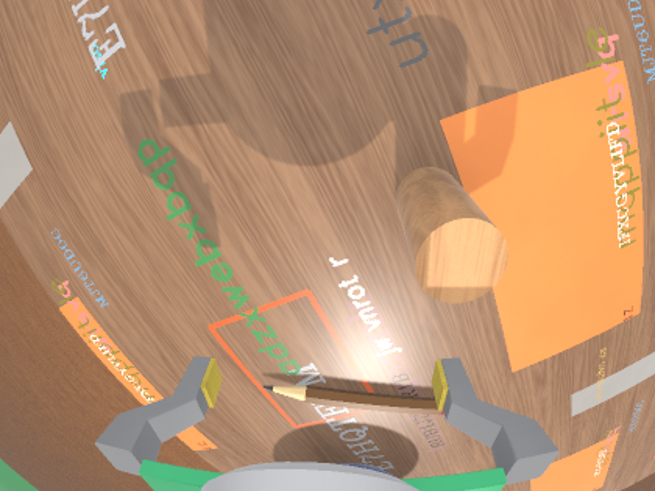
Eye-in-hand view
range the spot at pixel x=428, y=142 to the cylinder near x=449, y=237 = 56 millimetres
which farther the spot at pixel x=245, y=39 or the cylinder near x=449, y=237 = the spot at pixel x=245, y=39
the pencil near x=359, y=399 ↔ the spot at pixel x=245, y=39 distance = 182 millimetres
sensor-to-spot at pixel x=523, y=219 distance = 142 millimetres
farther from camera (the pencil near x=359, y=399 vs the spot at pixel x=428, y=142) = the pencil near x=359, y=399
